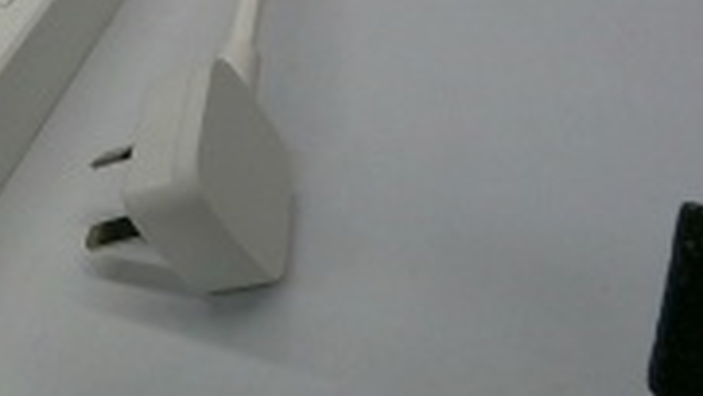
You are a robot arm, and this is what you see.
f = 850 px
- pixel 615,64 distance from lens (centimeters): 22
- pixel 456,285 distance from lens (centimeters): 17
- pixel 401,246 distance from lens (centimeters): 18
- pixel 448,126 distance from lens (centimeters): 20
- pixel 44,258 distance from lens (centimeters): 17
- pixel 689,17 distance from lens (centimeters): 23
